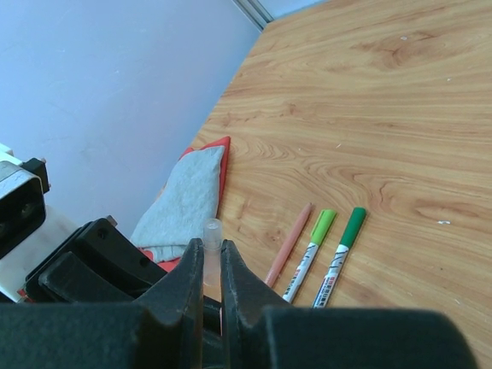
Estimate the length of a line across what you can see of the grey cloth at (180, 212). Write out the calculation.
True size ≈ 22.0 cm
Edges: (153, 255), (223, 147)
Apparent size = √((223 - 153)² + (255 - 147)²) = 129 px
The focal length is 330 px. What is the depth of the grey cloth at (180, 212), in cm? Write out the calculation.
Distance = focal length × true size / apparent size = 330 × 22.0 / 129 = 56.3 cm
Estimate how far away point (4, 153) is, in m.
0.203
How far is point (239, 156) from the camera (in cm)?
57.4
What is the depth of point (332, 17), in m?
0.571
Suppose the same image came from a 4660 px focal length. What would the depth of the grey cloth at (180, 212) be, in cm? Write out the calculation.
Distance = focal length × true size / apparent size = 4660 × 22.0 / 129 = 794.7 cm
